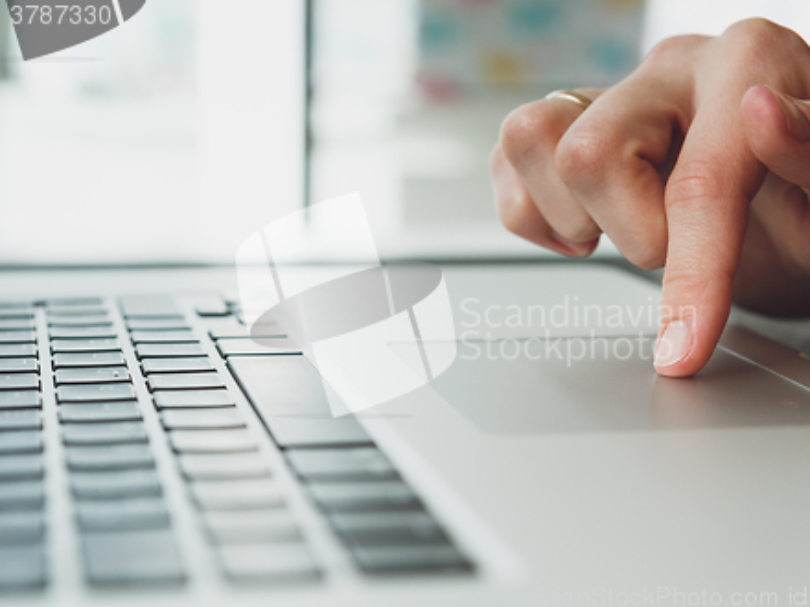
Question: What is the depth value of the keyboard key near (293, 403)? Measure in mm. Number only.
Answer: 355

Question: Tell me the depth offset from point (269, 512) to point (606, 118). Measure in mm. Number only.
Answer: 175

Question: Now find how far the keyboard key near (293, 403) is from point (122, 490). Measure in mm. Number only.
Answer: 66

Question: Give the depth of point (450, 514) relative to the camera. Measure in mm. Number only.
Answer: 297

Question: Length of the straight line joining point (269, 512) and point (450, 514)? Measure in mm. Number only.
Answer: 40

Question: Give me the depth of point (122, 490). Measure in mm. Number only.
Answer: 298

